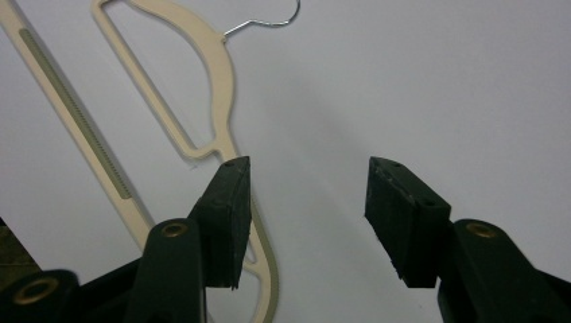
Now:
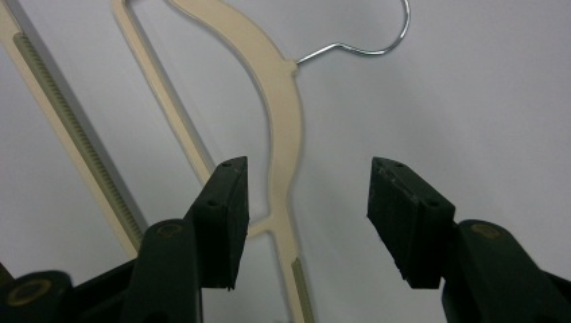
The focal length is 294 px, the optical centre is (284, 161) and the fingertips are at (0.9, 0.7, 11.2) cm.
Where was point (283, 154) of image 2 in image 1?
[220, 91]
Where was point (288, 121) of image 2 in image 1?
[223, 72]
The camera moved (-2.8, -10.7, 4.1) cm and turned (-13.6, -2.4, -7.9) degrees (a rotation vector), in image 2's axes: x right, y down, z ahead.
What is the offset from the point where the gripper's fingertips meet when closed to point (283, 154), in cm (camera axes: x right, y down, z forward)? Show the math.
In image 1: (220, 91)
Lens distortion: small
With the camera's turn undone = (220, 91) rotated by (13.6, 2.4, 7.9) degrees = (244, 4)
Disparity in y = 4 − 154 = -150 px
Pixels from centre = 4 − 161 = -157 px
Depth = (focal length × move down − pixels from centre × move ahead) / disparity = (294 × (-10.7) − (-157) × 4.1) / (-150) = (-3145.8 − (-643.7)) / (-150) = -2502.1 / (-150) = 16.7 cm
Right of the camera = (x − centre x) × depth / focal length = (283 − 284) × 16.7 / 294 = -0.1 cm
Down from the camera = (y − centre y) × depth / focal length = (154 − 161) × 16.7 / 294 = -0.4 cm
Offset = (right, down, depth) − fingertips = (-0.1, -0.4, 16.7) − (0.9, 0.7, 11.2) = (-1.0, -1.1, 5.5) cm
Is that point where the fingertips would close? no
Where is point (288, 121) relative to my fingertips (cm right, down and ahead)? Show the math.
In image 1: (223, 72)
Lens distortion: small
With the camera's turn undone = (223, 72) rotated by (13.6, 2.4, 7.9) degrees = (249, -18)
Disparity in y = -18 − 121 = -139 px
Pixels from centre = -18 − 161 = -179 px
Depth = (focal length × move down − pixels from centre × move ahead) / disparity = (294 × (-10.7) − (-179) × 4.1) / (-139) = (-3145.8 − (-733.9)) / (-139) = -2411.9 / (-139) = 17.4 cm
Right of the camera = (x − centre x) × depth / focal length = (288 − 284) × 17.4 / 294 = 0.2 cm
Down from the camera = (y − centre y) × depth / focal length = (121 − 161) × 17.4 / 294 = -2.4 cm
Offset = (right, down, depth) − fingertips = (0.2, -2.4, 17.4) − (0.9, 0.7, 11.2) = (-0.7, -3.1, 6.2) cm
Is that point where the fingertips would close? no
